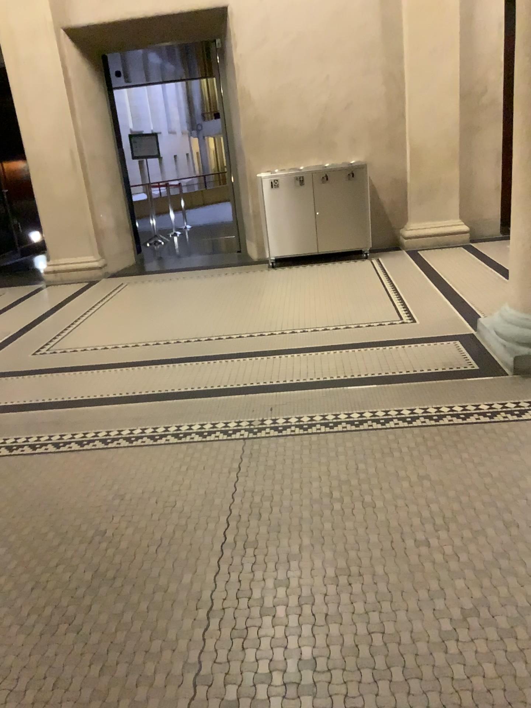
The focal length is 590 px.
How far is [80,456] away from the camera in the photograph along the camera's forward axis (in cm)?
288

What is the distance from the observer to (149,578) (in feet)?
6.49

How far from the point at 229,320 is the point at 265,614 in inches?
125

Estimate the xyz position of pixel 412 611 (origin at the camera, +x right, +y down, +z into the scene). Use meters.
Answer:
(0.43, 0.78, 1.73)

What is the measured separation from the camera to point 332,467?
2.53 metres

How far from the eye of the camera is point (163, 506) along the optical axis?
2.38 m

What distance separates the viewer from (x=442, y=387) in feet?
10.4

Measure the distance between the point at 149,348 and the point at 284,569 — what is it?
2603 mm

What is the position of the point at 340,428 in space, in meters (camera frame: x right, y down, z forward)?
(0.37, 0.40, 2.86)

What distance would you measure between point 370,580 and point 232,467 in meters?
0.93

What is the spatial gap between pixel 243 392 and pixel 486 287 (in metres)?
2.42

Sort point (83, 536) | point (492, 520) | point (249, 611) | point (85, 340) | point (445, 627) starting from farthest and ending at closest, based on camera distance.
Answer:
point (85, 340) → point (83, 536) → point (492, 520) → point (249, 611) → point (445, 627)

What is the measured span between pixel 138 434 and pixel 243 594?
1.35m

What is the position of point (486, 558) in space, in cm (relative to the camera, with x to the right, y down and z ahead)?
(72, 68, 190)

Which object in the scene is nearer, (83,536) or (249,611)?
(249,611)

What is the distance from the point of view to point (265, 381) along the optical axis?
3.51 metres

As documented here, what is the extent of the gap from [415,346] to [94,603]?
2.57 m

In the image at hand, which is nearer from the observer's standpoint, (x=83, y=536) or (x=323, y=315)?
(x=83, y=536)

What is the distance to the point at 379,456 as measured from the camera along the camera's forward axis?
8.43 ft

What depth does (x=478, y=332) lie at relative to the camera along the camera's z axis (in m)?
3.75

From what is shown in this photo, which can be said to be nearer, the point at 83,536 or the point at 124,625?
the point at 124,625

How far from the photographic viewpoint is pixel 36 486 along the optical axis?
2637 millimetres

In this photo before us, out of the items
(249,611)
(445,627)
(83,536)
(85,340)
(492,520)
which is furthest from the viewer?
(85,340)
